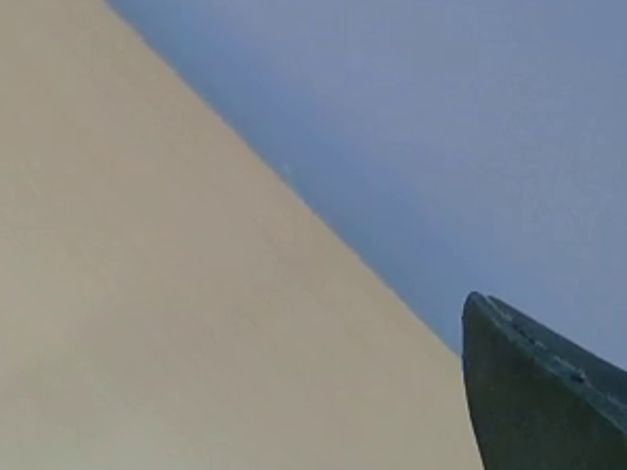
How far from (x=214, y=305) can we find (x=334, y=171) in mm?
140

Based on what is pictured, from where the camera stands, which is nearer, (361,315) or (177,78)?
(361,315)

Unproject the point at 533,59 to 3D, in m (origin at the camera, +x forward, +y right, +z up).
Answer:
(0.435, 0.113, 0.091)

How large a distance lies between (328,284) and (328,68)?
13.8 cm

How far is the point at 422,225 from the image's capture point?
52.3cm

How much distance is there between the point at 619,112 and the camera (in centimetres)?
41.5

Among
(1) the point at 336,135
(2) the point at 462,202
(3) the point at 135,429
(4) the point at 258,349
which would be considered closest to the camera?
(3) the point at 135,429

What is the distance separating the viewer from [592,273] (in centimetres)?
45.7

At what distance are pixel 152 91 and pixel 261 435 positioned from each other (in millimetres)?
260

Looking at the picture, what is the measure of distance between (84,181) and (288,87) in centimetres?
15.4

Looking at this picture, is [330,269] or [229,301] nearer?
[229,301]

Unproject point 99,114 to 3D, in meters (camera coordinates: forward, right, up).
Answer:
(0.534, -0.141, 0.079)

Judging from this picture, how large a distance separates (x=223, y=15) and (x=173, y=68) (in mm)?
60

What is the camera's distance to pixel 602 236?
1.460 ft

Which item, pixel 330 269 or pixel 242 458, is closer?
pixel 242 458

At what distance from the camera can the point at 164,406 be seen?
418mm

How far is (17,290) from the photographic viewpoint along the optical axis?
0.428 meters

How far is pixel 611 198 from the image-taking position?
1.423 ft

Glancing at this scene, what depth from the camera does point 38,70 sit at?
0.540 meters

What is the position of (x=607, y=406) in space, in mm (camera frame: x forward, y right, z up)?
(96, 33, -19)

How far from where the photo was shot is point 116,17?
23.87 inches

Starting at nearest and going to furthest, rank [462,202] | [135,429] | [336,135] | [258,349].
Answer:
[135,429] → [258,349] → [462,202] → [336,135]

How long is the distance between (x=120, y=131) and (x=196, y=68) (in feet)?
0.357
